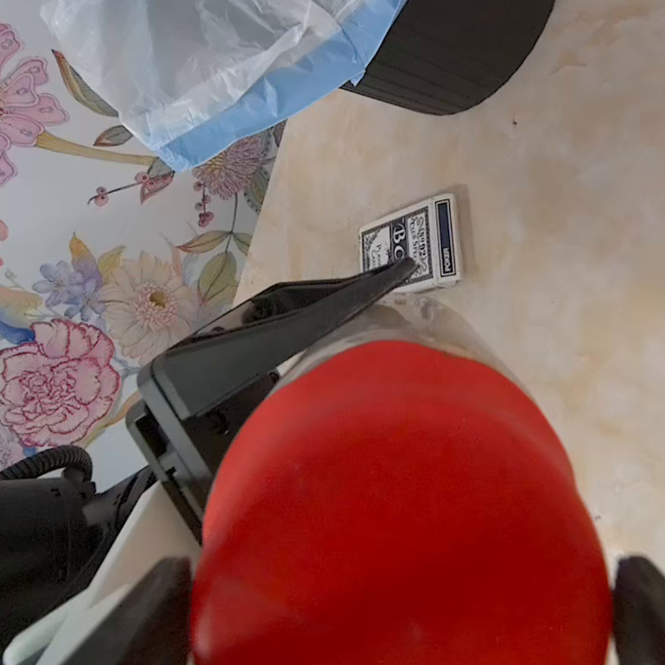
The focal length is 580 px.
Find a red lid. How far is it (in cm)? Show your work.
Pixel: (399, 624)
Edge pixels: (196, 575), (607, 575)
Apparent span = 607 - 196 = 411 px
True span ≈ 6.2 cm
Distance = focal length · true span / apparent span = 580 · 6.2 / 411 = 8.7 cm
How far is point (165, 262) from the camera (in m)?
0.702
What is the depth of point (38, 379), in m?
0.657
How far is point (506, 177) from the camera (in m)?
0.425
